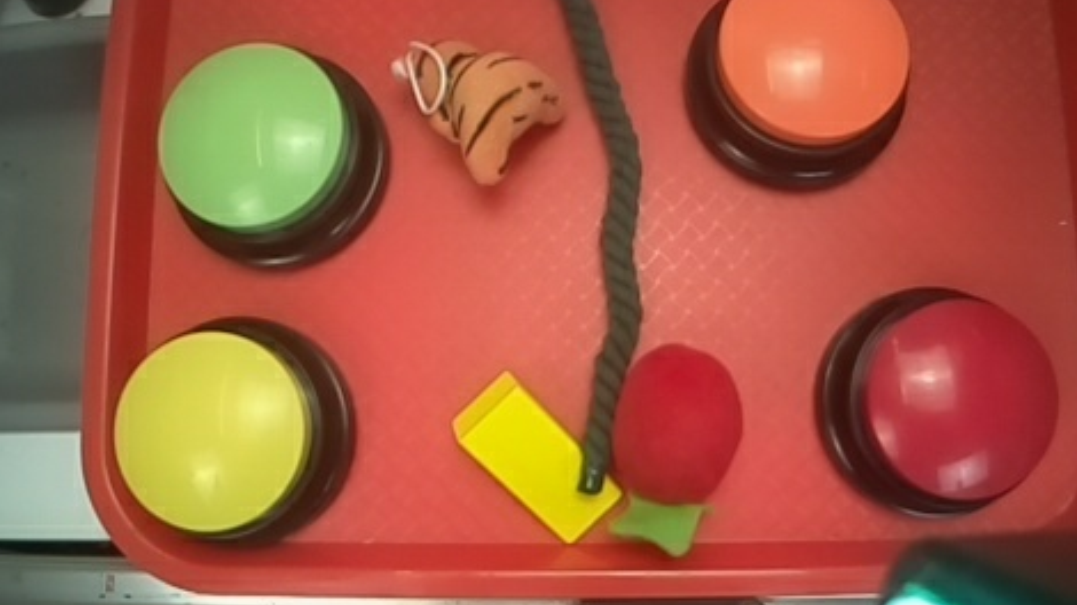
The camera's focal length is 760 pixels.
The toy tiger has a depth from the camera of 26.4 cm.
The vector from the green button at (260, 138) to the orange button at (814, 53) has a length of 20.2 cm.
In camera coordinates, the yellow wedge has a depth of 28.2 cm.
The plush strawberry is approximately 4.0 cm in width.
